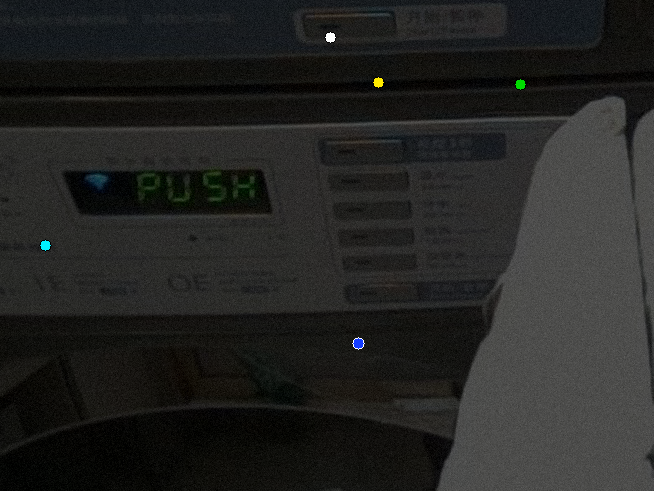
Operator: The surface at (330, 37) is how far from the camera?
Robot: 0.338 meters
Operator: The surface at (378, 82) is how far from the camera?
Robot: 0.353 meters
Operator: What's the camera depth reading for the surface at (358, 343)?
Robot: 0.466 meters
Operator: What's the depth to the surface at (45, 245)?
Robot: 0.431 meters
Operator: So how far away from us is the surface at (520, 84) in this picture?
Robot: 0.349 meters
